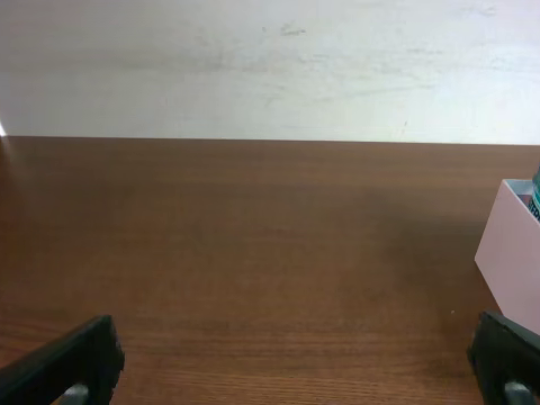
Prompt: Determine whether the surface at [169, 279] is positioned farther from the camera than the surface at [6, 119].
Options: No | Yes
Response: No

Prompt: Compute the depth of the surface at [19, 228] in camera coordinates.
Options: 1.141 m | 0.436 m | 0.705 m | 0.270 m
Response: 0.436 m

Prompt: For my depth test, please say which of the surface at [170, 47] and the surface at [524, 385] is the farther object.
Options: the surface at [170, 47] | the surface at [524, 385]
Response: the surface at [170, 47]

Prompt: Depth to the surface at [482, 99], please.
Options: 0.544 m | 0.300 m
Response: 0.544 m

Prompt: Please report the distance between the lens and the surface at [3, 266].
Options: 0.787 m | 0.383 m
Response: 0.383 m

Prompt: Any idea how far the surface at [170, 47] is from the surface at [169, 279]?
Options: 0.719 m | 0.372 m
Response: 0.372 m

